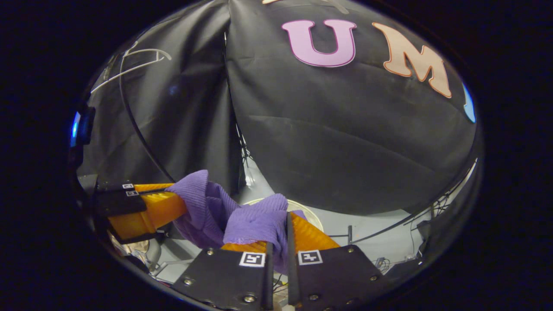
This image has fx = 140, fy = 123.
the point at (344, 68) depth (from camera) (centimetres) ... 33.8
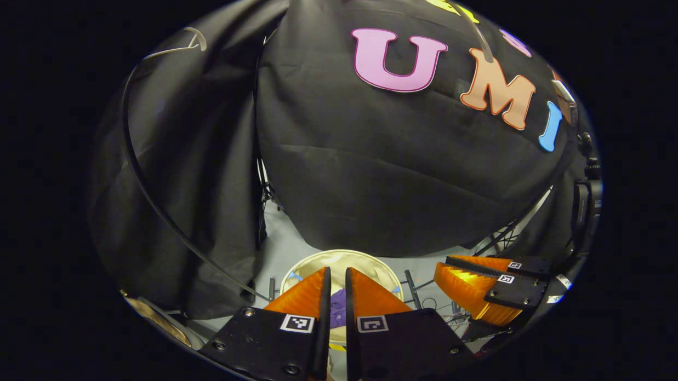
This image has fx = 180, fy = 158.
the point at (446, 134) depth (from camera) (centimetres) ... 46.8
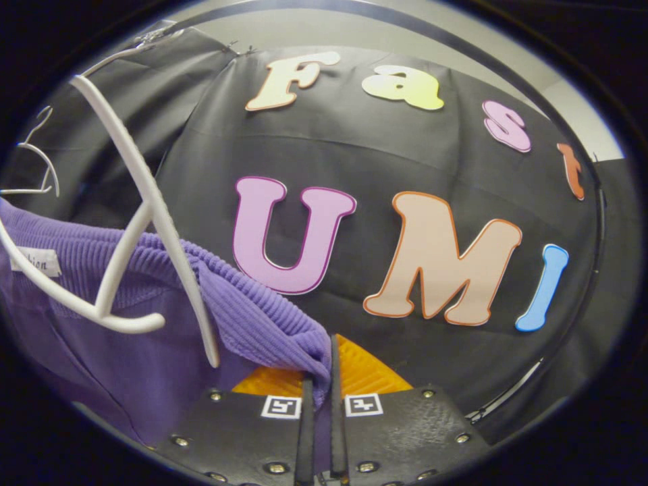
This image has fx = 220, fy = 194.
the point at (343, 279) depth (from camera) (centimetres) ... 43.5
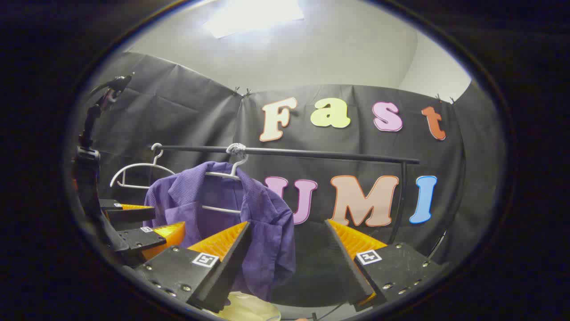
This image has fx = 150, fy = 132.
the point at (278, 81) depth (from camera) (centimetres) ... 106.9
